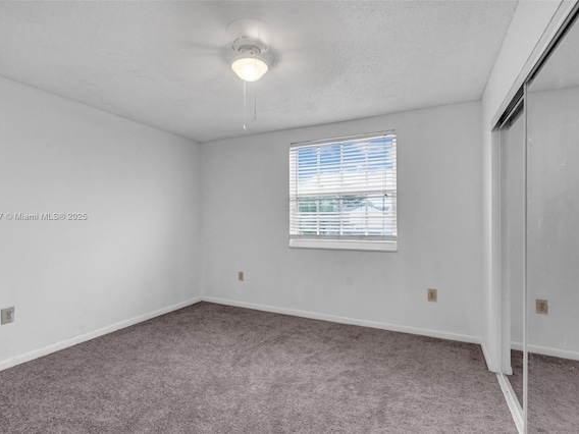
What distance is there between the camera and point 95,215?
3260 mm

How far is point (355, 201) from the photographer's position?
371 centimetres

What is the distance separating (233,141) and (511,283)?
3.50 metres

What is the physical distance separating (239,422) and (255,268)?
8.03 ft

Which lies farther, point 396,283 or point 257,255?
point 257,255

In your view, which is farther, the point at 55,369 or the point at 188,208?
the point at 188,208

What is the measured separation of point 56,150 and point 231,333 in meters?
2.43

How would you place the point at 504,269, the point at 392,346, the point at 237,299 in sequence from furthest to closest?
1. the point at 237,299
2. the point at 392,346
3. the point at 504,269

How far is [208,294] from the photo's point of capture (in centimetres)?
464

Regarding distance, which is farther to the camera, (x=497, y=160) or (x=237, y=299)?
(x=237, y=299)

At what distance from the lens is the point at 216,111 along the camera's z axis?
3.39m

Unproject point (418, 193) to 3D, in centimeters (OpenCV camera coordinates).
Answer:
(133, -25, 338)

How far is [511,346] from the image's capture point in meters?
2.20

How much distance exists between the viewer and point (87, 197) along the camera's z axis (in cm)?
318

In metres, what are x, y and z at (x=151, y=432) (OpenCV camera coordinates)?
(-0.77, 1.21, 1.79)

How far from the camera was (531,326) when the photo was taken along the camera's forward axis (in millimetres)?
1674

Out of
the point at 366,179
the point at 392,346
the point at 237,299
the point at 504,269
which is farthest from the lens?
the point at 237,299

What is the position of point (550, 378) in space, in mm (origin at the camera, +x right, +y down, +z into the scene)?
(1225, 758, 1545)

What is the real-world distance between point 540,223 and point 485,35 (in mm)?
1253

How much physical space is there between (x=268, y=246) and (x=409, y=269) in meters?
1.72

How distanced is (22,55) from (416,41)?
2670 millimetres

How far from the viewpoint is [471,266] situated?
10.4ft

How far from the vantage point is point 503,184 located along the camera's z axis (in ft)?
8.03
